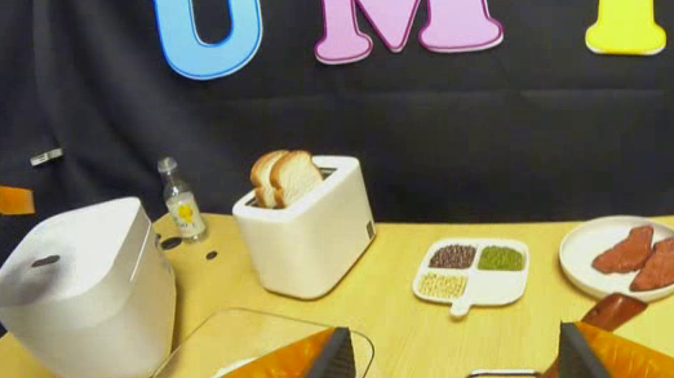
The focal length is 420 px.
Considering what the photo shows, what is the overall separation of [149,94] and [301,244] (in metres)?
0.619

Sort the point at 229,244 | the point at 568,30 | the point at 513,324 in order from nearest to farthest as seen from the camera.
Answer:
1. the point at 513,324
2. the point at 568,30
3. the point at 229,244

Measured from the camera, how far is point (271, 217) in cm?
54.8

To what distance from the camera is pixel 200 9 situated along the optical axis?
2.601 ft

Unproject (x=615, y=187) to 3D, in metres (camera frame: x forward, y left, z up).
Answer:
(0.688, -0.546, -0.008)

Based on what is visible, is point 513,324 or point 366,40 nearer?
point 513,324

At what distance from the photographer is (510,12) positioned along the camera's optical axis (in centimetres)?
61.4

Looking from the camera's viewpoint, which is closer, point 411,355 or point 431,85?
point 411,355

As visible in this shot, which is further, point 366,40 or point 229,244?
point 229,244

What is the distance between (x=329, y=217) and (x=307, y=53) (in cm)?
38.4

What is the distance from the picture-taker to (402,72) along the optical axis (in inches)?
28.69

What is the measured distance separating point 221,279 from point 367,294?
0.271m

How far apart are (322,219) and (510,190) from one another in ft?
1.318

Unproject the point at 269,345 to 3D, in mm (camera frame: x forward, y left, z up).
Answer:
(516, 101, -234)

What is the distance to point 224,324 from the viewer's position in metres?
0.573

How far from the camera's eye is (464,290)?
0.523 m

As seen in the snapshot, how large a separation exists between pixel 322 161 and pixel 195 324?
0.368m

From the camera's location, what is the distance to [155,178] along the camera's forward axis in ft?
3.261

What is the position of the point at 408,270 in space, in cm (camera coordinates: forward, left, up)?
(61.5, -10.5, -14.2)

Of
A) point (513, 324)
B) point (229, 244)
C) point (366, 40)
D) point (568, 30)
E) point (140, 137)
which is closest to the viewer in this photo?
point (513, 324)

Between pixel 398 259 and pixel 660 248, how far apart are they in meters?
0.405

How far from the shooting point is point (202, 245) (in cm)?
82.3

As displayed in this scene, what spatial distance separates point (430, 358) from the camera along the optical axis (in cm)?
43.7
